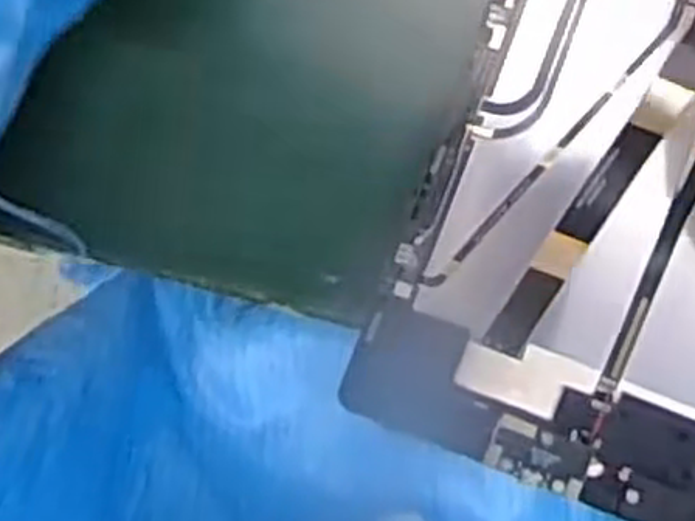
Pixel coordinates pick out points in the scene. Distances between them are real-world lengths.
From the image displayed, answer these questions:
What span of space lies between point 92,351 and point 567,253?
0.609 ft

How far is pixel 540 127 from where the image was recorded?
0.369 meters

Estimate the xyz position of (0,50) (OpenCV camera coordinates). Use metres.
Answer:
(-0.111, -0.069, 0.358)

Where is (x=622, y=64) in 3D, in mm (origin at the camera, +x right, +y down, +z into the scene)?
(96, -68, 359)

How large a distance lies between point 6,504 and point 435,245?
0.520ft

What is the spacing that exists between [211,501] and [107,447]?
0.056 metres

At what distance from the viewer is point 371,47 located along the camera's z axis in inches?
15.89

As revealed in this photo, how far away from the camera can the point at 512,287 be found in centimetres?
38.2

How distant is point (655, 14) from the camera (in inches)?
13.91

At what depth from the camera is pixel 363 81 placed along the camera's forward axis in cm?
40.7

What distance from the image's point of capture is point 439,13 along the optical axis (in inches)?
15.48

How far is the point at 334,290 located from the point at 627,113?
13.5 centimetres

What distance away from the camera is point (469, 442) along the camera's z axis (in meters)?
0.393

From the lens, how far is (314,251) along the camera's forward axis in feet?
1.390

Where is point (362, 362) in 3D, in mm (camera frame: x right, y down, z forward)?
(7, 36, 397)

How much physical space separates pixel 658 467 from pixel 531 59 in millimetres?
154

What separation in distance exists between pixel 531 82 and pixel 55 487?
0.205 meters

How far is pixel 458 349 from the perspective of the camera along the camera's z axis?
0.390 metres
